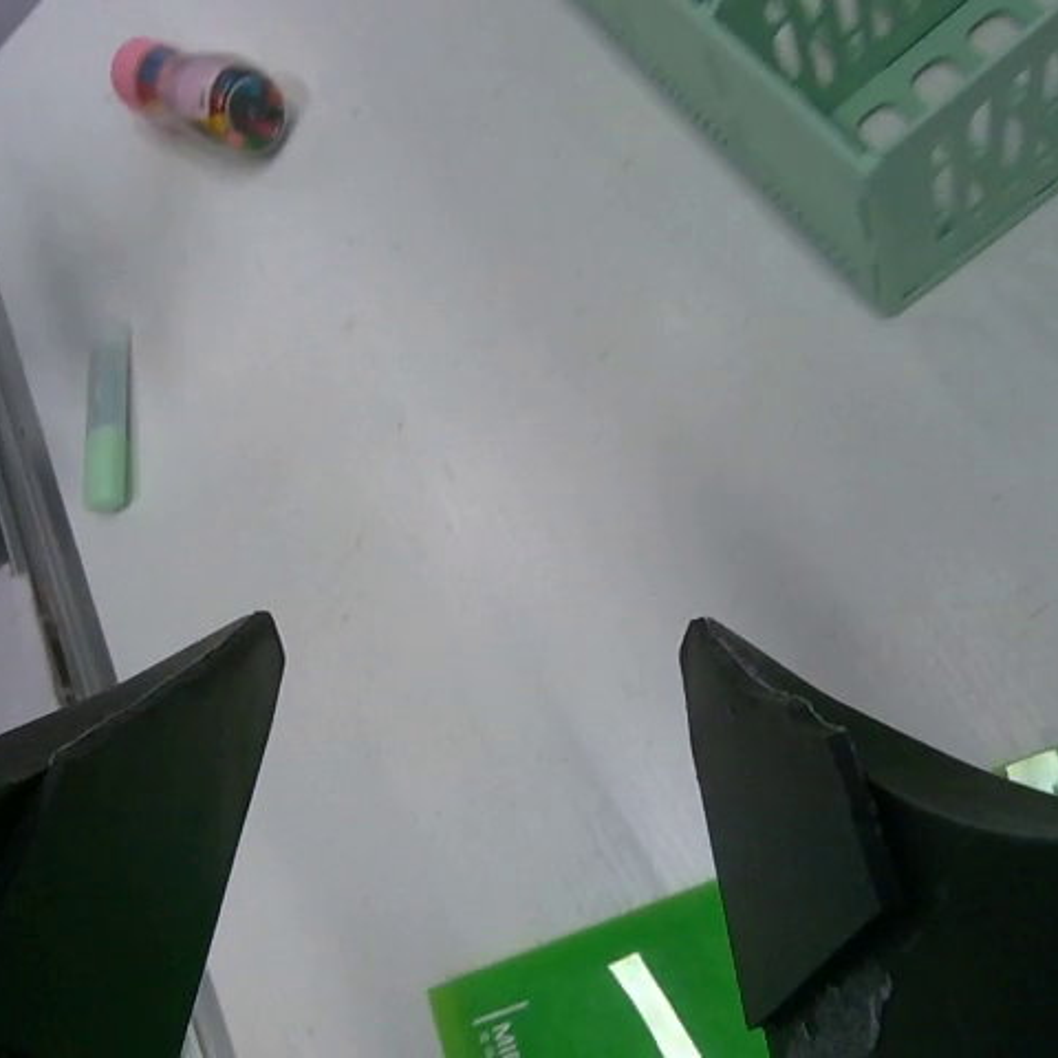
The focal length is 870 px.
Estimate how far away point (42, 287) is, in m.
0.551
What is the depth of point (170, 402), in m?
0.470
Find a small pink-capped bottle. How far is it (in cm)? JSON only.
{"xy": [208, 93], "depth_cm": 44.7}
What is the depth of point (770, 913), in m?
0.102
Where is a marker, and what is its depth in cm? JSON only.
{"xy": [109, 419], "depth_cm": 47.0}
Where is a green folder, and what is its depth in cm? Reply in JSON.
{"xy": [693, 992], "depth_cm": 28.2}
